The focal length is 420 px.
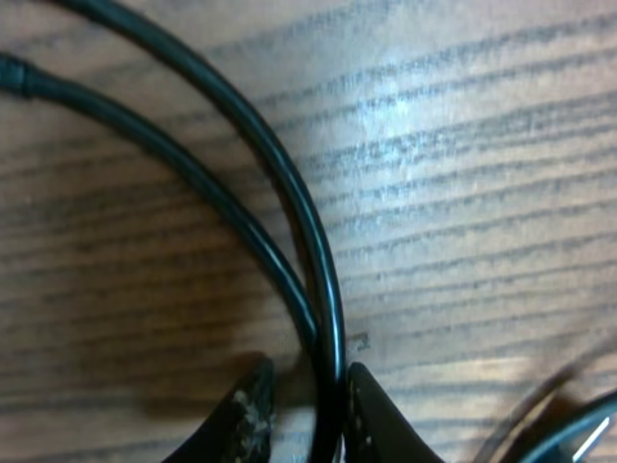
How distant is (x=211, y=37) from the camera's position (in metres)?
0.09

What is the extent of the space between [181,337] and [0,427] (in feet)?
0.15

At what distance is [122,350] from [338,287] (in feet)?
0.17

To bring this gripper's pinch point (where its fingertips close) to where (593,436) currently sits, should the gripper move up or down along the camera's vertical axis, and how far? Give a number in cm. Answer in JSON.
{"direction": "down", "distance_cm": 2.1}

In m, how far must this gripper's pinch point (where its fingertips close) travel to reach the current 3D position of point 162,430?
0.04

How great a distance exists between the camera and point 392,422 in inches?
2.54

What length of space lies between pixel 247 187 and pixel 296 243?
0.02 metres

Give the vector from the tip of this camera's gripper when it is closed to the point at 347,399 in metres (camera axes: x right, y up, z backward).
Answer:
(0.008, -0.003, 0.005)

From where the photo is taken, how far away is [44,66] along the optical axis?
3.33 inches

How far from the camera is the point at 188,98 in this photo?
0.09 m

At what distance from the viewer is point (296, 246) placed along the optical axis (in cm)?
9.4

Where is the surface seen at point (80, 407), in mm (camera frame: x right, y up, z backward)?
(-51, -40, -94)

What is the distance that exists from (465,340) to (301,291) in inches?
1.69

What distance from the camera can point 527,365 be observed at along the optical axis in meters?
0.10

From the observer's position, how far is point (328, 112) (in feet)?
0.30

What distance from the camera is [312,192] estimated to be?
0.306 ft

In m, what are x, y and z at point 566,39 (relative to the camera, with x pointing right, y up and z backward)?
(0.059, 0.044, -0.094)

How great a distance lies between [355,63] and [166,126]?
43mm

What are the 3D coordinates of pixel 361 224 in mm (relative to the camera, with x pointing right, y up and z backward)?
(12, 2, -95)

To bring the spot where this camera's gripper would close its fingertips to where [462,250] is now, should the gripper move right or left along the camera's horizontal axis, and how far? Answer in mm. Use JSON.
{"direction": "right", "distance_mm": 36}

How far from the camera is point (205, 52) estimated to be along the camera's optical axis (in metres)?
0.09

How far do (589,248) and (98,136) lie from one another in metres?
0.12
